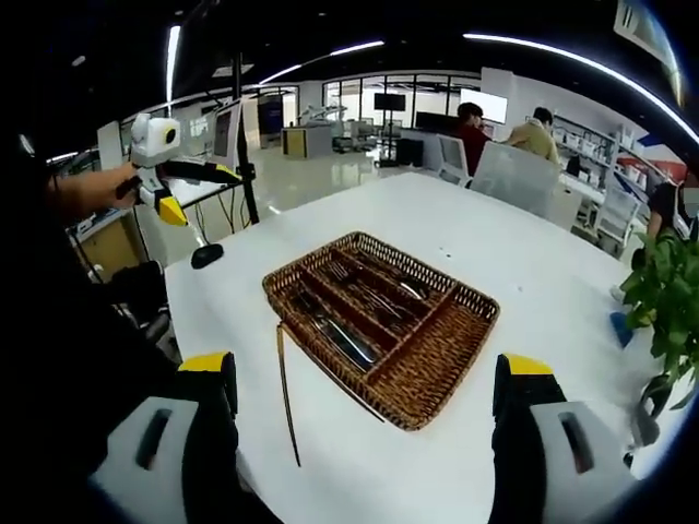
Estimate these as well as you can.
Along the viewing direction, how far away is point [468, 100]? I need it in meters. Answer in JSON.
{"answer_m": 2.2}
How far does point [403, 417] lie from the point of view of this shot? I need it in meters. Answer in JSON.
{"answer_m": 0.2}
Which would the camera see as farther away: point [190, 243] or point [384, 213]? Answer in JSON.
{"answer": "point [190, 243]"}
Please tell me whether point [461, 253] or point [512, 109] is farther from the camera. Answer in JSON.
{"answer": "point [512, 109]"}
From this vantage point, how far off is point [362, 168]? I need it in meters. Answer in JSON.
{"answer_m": 4.2}
